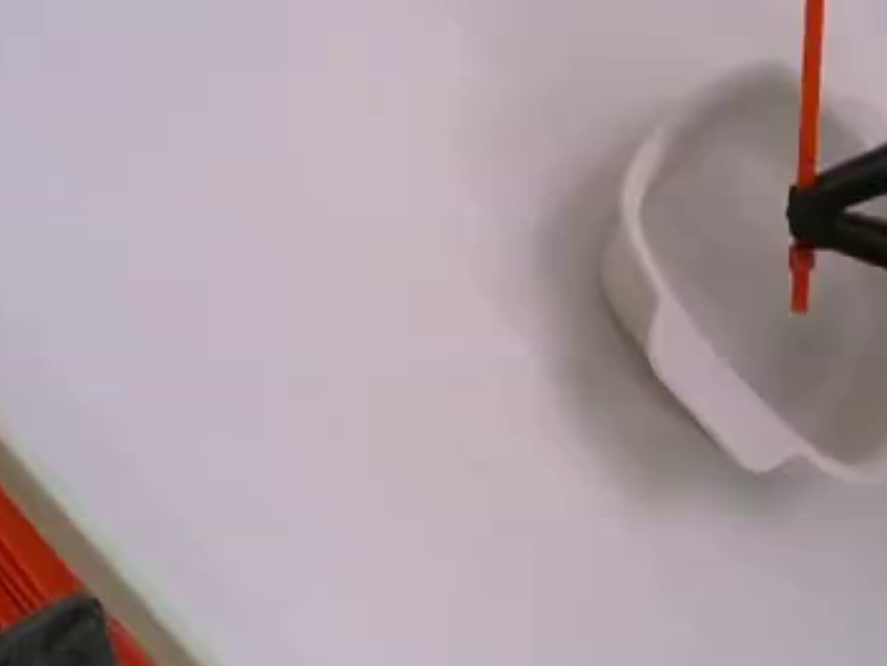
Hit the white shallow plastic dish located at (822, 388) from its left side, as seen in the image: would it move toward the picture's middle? No.
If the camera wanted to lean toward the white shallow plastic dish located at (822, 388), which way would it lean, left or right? Right.
